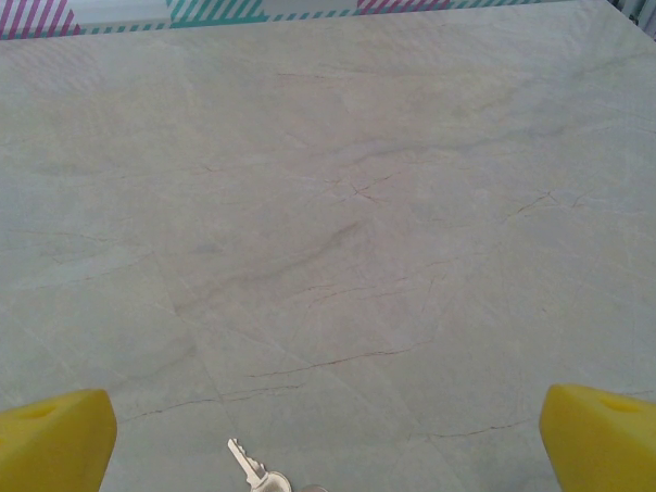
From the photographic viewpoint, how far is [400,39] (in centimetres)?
33.7

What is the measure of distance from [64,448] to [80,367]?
104 millimetres

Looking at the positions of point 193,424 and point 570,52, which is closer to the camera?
point 193,424

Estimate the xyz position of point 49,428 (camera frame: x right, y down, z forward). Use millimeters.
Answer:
(-49, 32, 74)

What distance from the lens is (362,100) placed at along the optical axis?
11.18 inches

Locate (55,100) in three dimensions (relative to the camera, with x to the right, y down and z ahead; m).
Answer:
(-0.194, -0.104, 0.299)

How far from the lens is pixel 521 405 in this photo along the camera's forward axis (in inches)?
6.04

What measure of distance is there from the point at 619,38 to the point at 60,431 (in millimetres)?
415

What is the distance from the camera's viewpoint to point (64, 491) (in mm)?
77

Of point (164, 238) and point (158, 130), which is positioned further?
point (158, 130)

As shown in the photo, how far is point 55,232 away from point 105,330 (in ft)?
0.239

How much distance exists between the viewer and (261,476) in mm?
141

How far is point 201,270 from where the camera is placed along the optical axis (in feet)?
0.647

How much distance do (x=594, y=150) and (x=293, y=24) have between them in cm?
25.3

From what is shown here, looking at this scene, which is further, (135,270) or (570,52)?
(570,52)

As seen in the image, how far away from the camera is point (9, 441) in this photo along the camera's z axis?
0.226ft

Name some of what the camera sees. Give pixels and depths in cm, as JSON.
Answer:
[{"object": "silver key", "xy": [249, 467], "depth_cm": 14.3}]

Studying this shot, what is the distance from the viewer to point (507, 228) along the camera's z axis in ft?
0.682
